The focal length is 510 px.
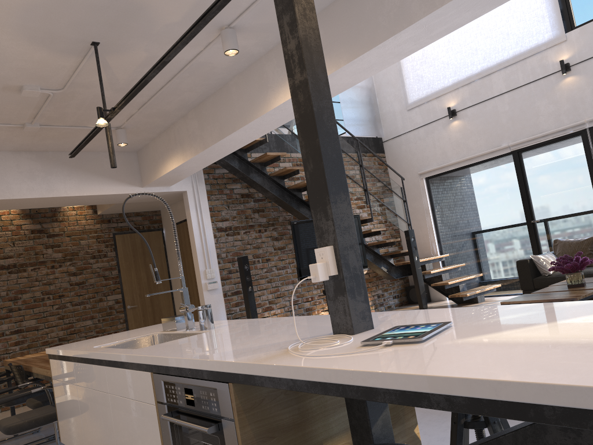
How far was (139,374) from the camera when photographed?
2.18 m

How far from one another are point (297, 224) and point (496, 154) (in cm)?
324

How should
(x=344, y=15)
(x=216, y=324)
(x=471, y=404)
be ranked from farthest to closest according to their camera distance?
(x=344, y=15), (x=216, y=324), (x=471, y=404)

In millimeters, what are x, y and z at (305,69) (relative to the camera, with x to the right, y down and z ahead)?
(30, -537, 1712)

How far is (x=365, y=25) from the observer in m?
3.26

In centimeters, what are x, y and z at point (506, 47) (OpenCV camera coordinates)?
(294, -256, 719)

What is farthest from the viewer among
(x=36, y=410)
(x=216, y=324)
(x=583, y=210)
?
(x=583, y=210)

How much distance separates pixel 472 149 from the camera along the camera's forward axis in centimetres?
776

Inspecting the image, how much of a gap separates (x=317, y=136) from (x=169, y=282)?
6808mm

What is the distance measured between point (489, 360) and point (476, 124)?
23.9 ft

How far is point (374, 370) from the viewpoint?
43.2 inches

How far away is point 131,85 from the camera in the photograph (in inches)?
167

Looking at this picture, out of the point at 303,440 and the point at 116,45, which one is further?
the point at 116,45

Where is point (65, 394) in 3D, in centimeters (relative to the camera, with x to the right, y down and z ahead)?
(-144, 102, 319)

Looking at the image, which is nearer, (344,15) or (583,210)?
(344,15)

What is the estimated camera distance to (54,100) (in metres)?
4.28

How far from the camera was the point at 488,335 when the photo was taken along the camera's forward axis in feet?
4.12

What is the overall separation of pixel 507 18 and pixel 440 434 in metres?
6.15

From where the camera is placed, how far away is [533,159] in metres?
7.14

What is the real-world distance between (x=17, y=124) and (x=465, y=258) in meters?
6.39

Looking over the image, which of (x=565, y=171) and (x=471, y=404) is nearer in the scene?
(x=471, y=404)

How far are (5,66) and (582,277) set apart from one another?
4863 millimetres

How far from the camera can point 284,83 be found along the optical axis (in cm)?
394
